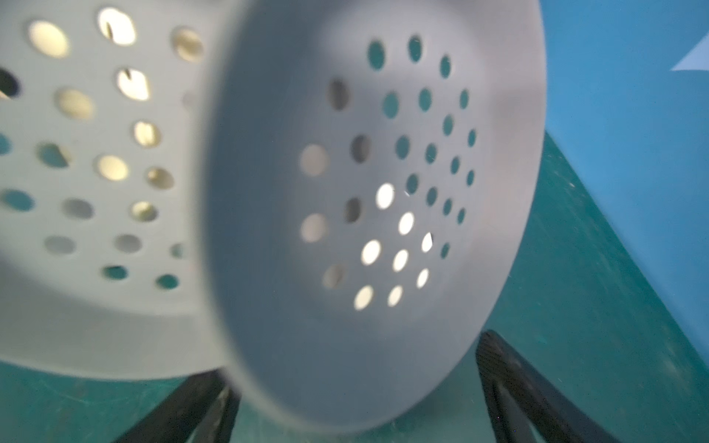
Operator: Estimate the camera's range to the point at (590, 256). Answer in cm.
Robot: Seen from the camera, the point at (590, 256) lies at a depth of 20.5cm.
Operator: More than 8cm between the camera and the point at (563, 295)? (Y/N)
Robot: Y
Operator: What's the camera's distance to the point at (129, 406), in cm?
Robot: The point at (129, 406) appears at a camera distance of 14.6cm.
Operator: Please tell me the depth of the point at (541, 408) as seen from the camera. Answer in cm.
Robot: The z-distance from the camera to the point at (541, 408) is 6.6cm.
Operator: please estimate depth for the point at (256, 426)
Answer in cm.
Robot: The camera is separated from the point at (256, 426) by 14.3cm.
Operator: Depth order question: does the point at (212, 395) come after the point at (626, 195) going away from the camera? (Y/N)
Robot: N
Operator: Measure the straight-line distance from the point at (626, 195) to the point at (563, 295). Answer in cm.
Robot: From the point at (626, 195) to the point at (563, 295) it is 14.3cm.
